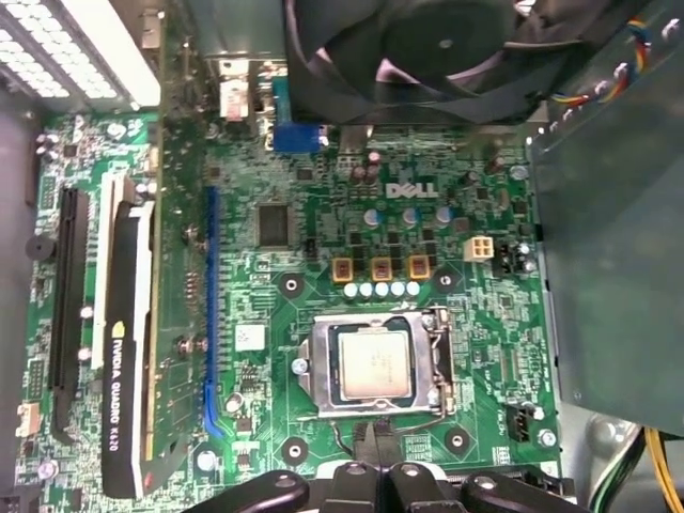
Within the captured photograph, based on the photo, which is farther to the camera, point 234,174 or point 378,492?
point 234,174

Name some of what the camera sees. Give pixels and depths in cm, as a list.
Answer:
- socket [376,364]: 19.3 cm
- green board [322,246]: 20.7 cm

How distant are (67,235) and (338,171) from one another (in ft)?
0.420

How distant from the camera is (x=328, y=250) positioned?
207 mm

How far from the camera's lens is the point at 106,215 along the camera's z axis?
0.604 ft

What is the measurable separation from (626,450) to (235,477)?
0.584ft

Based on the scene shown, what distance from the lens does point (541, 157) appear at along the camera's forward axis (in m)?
0.225

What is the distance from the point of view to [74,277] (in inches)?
7.31

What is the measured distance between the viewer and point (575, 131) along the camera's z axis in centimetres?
19.5

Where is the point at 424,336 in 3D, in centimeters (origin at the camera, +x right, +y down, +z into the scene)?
(3.9, 3.5, 20.1)

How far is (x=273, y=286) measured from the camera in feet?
0.661

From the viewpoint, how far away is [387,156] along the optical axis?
217mm

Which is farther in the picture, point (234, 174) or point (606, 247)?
point (234, 174)

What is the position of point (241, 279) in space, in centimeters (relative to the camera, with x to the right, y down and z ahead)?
(-4.8, 0.9, 20.1)

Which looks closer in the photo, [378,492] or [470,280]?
[378,492]

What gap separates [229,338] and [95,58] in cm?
13.0

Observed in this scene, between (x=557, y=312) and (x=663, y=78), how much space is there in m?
0.114

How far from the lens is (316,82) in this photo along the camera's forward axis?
0.143 meters
